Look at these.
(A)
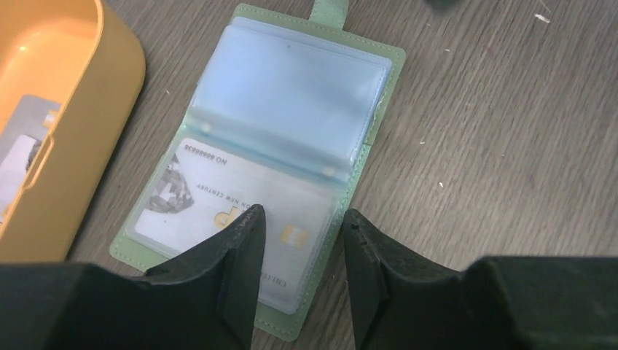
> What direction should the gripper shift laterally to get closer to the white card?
left
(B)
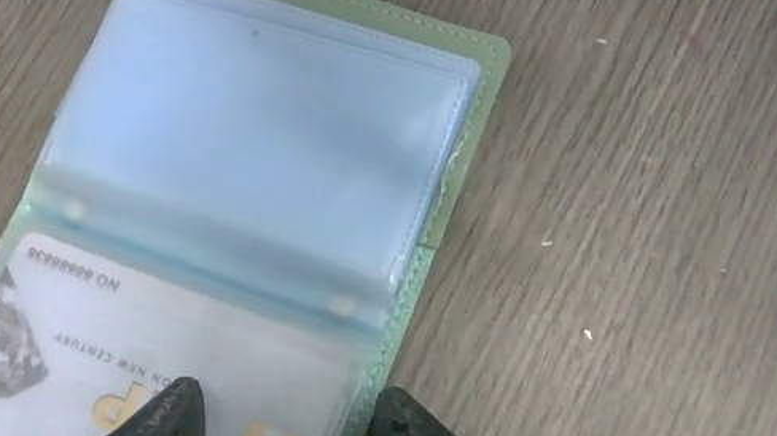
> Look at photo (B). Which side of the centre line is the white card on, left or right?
left
